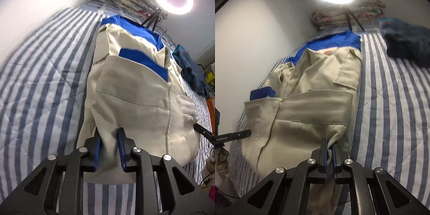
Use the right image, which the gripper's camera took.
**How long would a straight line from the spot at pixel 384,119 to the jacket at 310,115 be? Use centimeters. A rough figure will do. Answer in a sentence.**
From the spot at pixel 384,119 to the jacket at 310,115 it is 11 cm.

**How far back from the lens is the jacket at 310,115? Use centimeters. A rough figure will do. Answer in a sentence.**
From where the picture was taken, the jacket at 310,115 is about 13 cm away.

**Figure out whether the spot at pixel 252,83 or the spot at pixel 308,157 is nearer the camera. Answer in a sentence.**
Of the spot at pixel 252,83 and the spot at pixel 308,157, the one nearer the lens is the spot at pixel 308,157.

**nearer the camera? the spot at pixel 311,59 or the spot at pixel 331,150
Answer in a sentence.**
From the camera's viewpoint, the closer of the spot at pixel 311,59 and the spot at pixel 331,150 is the spot at pixel 331,150.

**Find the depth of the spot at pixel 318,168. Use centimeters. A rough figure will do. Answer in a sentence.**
The depth of the spot at pixel 318,168 is 7 cm.

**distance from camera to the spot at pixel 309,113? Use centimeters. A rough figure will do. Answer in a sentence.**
The spot at pixel 309,113 has a depth from the camera of 13 cm.

